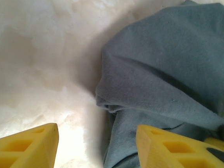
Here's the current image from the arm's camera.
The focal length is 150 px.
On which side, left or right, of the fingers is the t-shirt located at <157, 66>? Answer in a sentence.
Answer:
The lateral correction needed for the t-shirt located at <157, 66> is to the right.
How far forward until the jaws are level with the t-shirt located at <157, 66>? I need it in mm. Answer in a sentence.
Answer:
For the fingertips to be even with the t-shirt located at <157, 66>, the arm must advance 78 millimeters.
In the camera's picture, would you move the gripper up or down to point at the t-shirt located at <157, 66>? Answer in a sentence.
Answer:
To point right at the t-shirt located at <157, 66>, the image-frame shift for the gripper is up.
